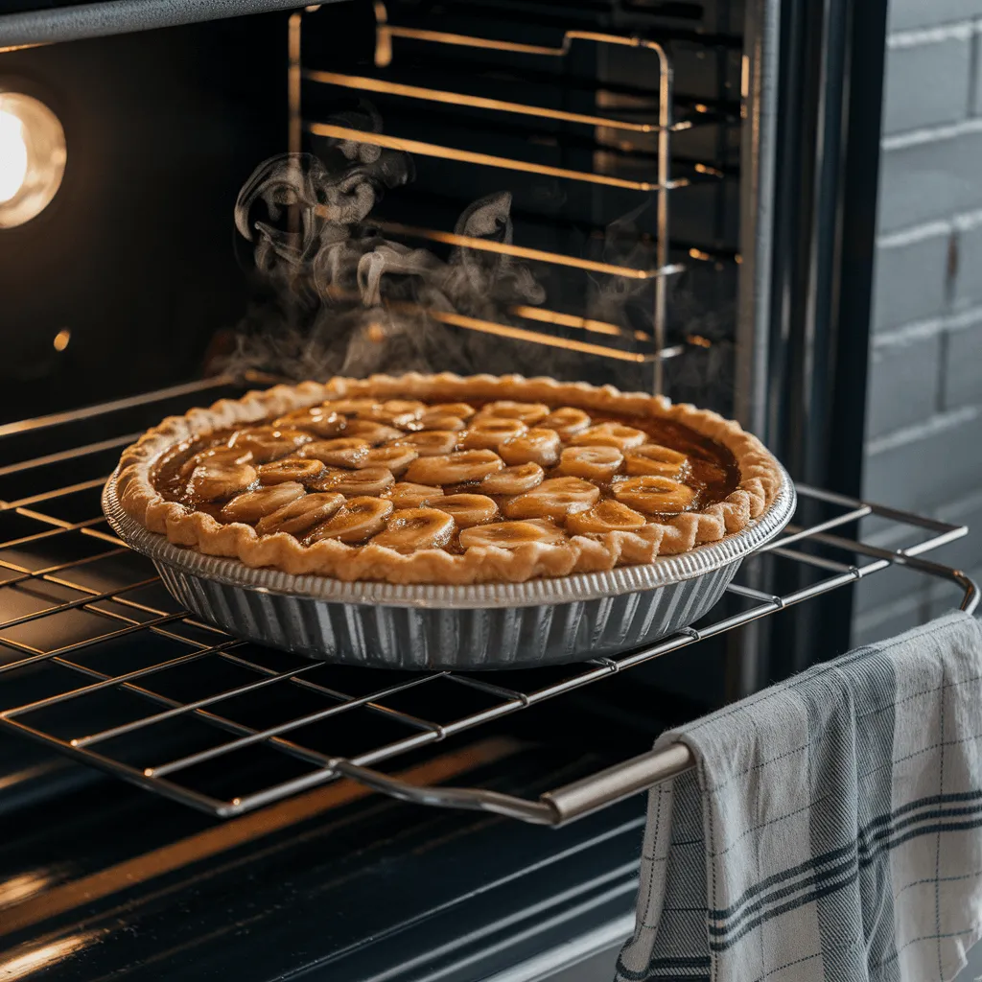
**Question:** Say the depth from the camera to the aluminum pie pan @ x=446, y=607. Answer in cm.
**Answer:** around 82.1 cm

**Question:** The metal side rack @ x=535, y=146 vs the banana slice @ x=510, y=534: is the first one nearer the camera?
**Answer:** no

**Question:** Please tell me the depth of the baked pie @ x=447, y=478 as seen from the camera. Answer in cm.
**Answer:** around 92.8 cm

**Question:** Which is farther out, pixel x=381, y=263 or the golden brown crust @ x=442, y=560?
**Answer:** pixel x=381, y=263

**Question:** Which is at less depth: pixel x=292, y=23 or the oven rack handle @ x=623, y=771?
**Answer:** the oven rack handle @ x=623, y=771

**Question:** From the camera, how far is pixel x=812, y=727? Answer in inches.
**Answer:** around 33.3 in

